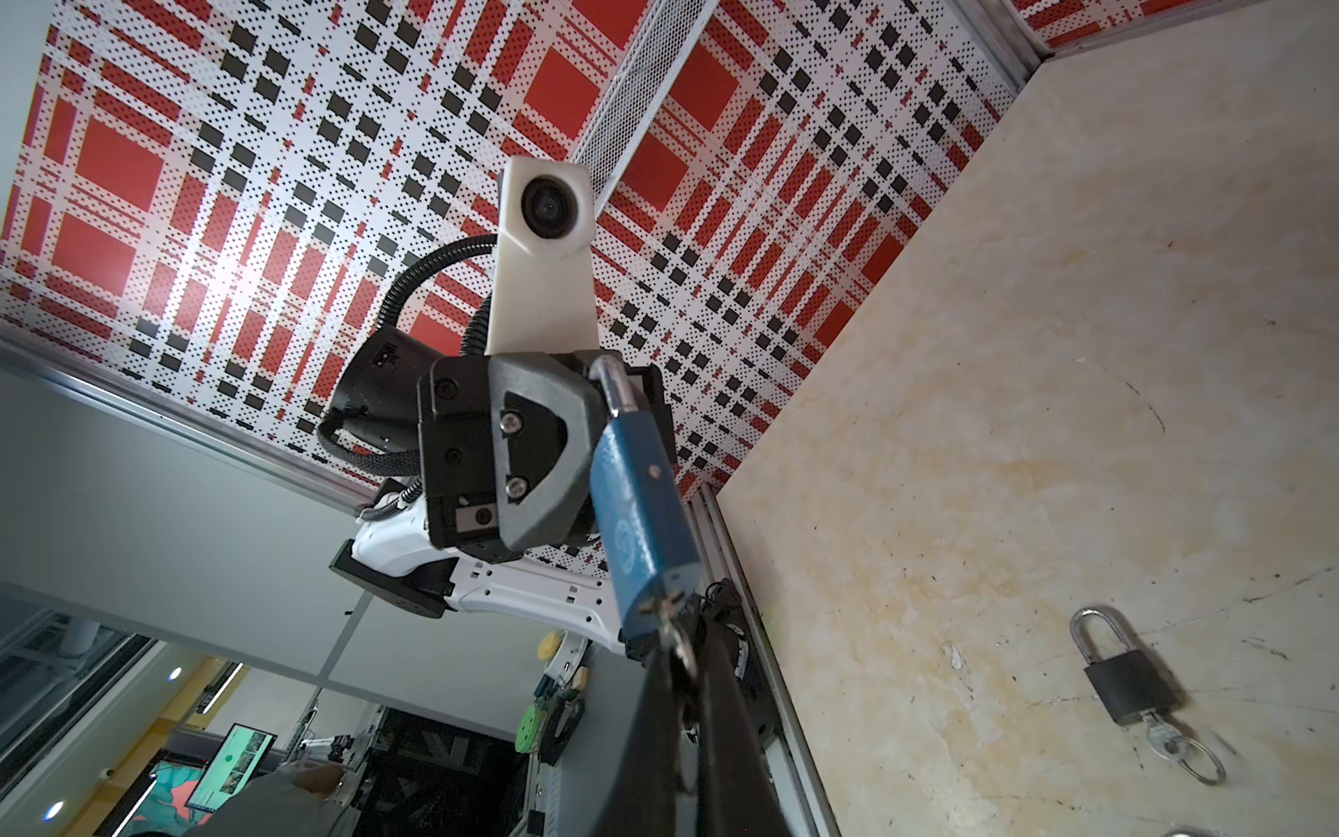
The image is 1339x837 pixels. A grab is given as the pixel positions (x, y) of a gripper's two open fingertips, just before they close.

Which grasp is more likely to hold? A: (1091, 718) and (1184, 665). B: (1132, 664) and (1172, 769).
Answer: A

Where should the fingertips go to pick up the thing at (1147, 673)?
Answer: [[1100, 728], [1204, 695]]

